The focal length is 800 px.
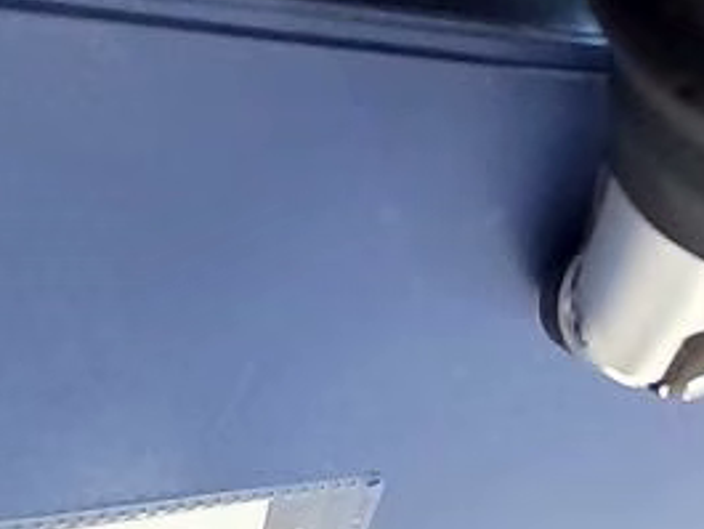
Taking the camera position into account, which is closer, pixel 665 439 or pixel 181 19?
pixel 181 19

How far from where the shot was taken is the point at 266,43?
7.7cm

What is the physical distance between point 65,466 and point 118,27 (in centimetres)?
6.3

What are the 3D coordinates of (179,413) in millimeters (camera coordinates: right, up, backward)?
(-21, -18, -111)

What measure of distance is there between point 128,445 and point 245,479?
1.8 cm

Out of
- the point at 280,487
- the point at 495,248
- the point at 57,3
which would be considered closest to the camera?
the point at 57,3

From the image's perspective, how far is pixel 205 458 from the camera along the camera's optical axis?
0.12 m

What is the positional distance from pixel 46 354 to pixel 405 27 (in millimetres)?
55

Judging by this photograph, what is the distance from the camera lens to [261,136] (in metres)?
0.08

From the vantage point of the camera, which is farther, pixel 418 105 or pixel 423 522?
pixel 423 522

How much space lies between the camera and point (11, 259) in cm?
9.0

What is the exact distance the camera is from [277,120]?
0.08 metres

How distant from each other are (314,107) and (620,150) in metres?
0.03

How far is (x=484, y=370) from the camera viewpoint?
0.11 meters

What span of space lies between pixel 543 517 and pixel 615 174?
8.3 cm

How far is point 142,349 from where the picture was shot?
3.99 inches

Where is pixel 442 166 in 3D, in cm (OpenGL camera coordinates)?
(1.0, 1.1, -8.9)

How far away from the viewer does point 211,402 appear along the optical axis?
0.360 feet

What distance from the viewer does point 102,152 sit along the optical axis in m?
0.08

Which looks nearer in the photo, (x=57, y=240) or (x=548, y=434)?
(x=57, y=240)

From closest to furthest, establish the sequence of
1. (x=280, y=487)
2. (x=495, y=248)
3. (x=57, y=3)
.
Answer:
(x=57, y=3)
(x=495, y=248)
(x=280, y=487)

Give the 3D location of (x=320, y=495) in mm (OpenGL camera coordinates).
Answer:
(-4, -34, -129)

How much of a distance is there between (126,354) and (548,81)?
0.06 metres
